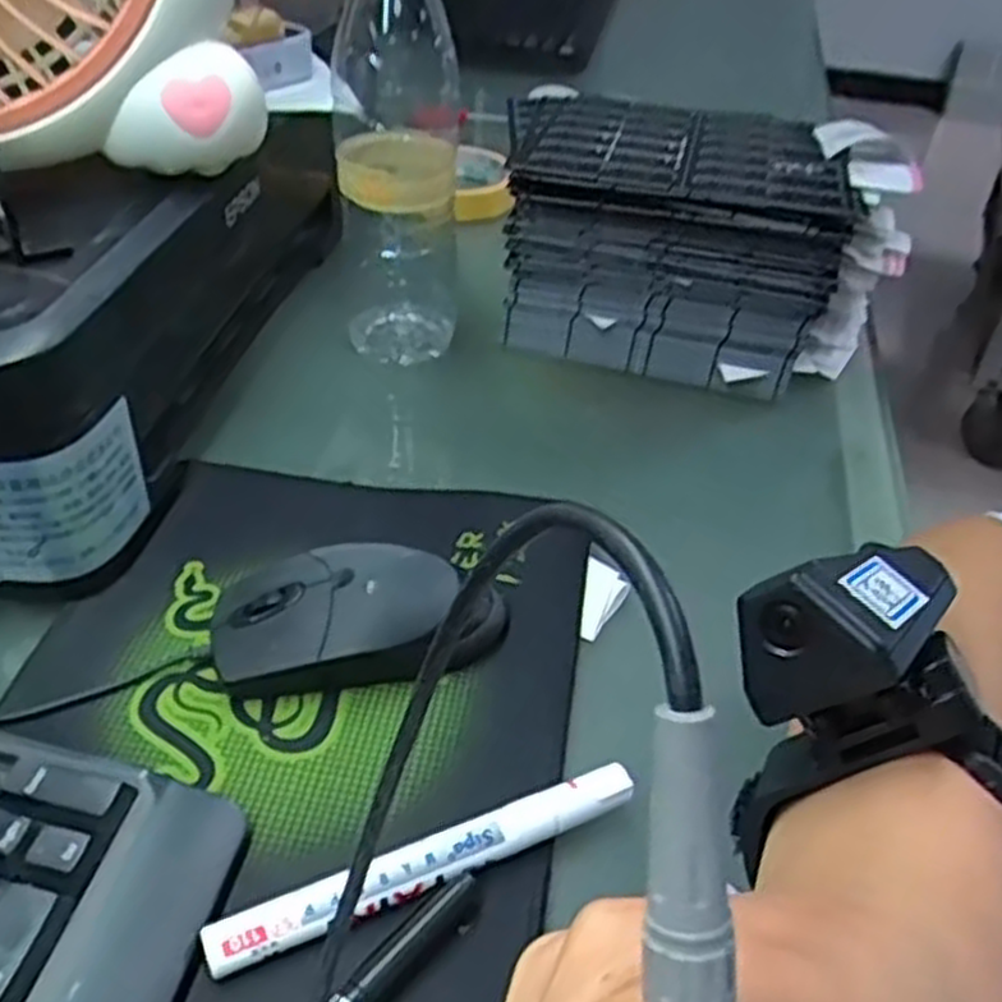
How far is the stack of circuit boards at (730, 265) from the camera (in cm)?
56.5
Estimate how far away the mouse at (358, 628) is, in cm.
37.9
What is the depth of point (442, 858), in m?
0.305
